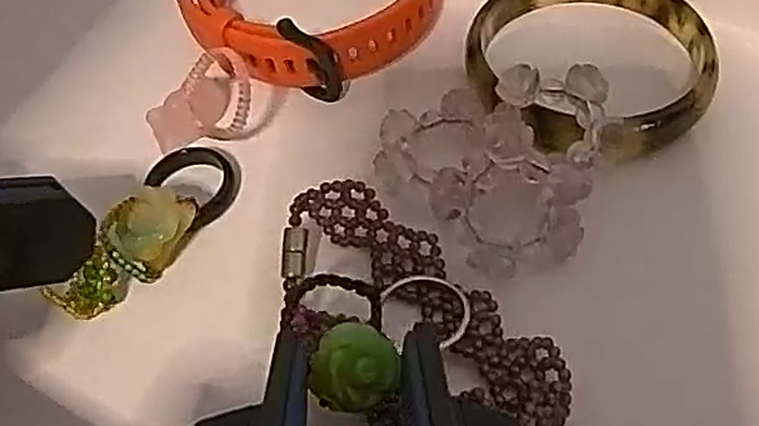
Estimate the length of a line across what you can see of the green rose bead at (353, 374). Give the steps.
Physical size ~ 1.5 cm
Edge pixels: (353, 321), (353, 412)
Size in pixels = 412 - 321 = 91 px
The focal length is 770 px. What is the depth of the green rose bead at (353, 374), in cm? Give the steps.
Distance = focal length * physical size / size in pixels = 770 * 1.5 / 91 = 12.7 cm
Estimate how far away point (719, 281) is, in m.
0.138
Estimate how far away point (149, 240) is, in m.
0.156
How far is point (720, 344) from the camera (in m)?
0.129
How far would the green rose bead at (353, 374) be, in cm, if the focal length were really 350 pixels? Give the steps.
Distance = focal length * physical size / size in pixels = 350 * 1.5 / 91 = 5.8 cm
